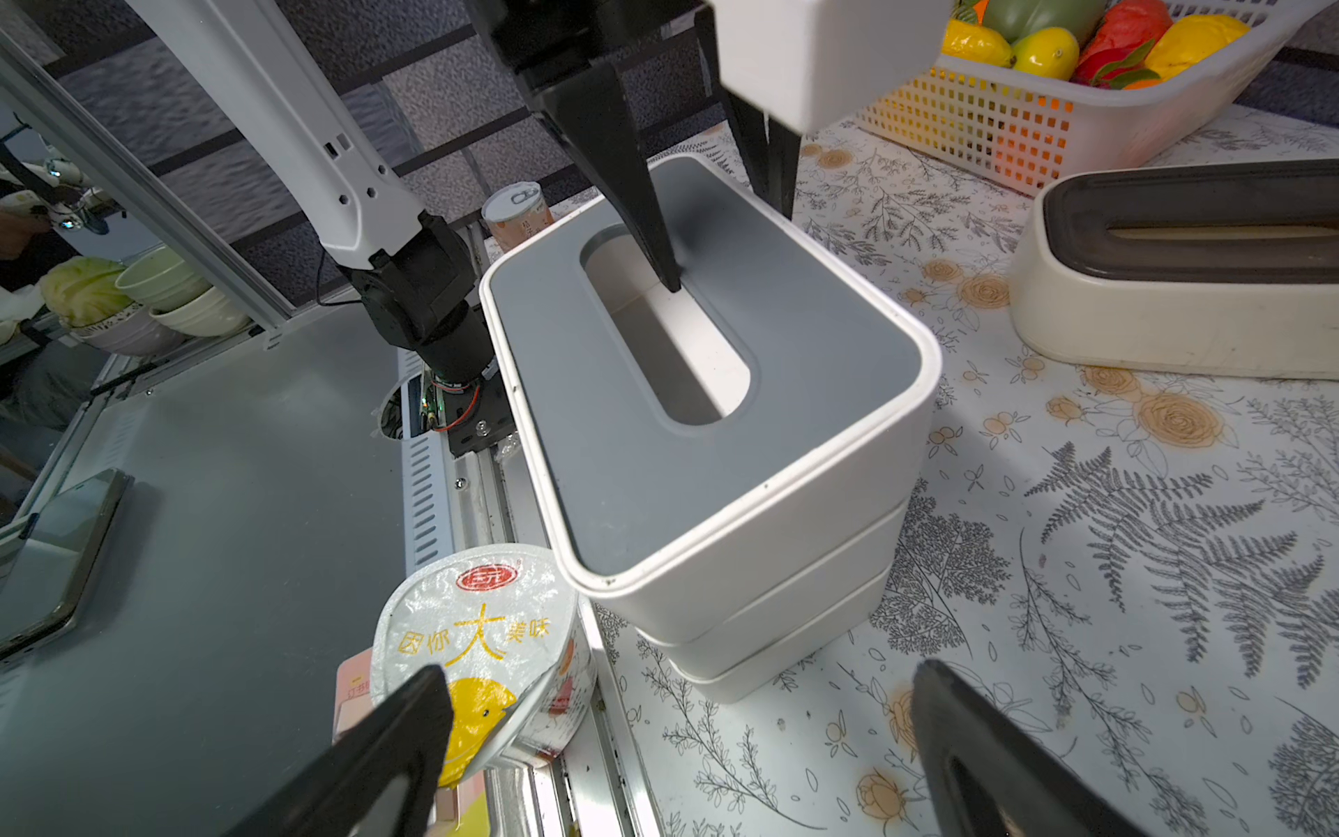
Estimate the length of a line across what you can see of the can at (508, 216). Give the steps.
Actual size ≈ 7.3 cm
Opposite edges: (489, 229), (543, 196)
Size in pixels = √((543 - 489)² + (229 - 196)²) = 63 px
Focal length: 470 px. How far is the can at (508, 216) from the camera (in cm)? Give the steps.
Depth = focal length · actual size / size in pixels = 470 · 7.3 / 63 = 54.5 cm
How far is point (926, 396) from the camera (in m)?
0.121
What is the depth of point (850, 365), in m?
0.134
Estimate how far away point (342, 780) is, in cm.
6.8
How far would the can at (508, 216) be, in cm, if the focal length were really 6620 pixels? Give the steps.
Depth = focal length · actual size / size in pixels = 6620 · 7.3 / 63 = 767.1 cm
